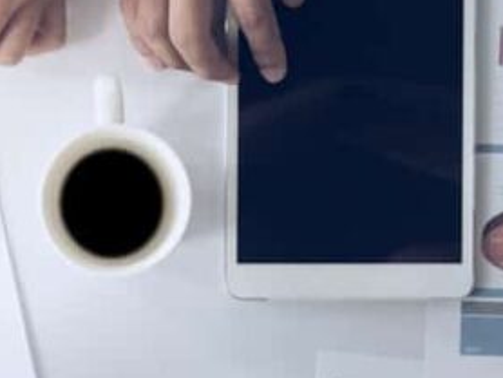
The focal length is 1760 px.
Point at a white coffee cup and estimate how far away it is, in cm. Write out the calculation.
Pixel: (142, 151)
Endpoints: (107, 78), (127, 274)
Size in pixels = sqrt((127 - 107)^2 + (274 - 78)^2) = 197 px
Real size: about 10.1 cm
Depth = focal length * real size / size in pixels = 1760 * 10.1 / 197 = 90.2 cm
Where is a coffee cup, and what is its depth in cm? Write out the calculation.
Pixel: (116, 194)
Endpoints: (111, 78), (118, 274)
Size in pixels = sqrt((118 - 111)^2 + (274 - 78)^2) = 196 px
Real size: about 10.1 cm
Depth = focal length * real size / size in pixels = 1760 * 10.1 / 196 = 90.7 cm
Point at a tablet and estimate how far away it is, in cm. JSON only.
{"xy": [360, 131], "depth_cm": 92.9}
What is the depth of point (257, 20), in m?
0.900
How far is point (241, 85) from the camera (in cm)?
92.9
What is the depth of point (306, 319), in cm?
95.8
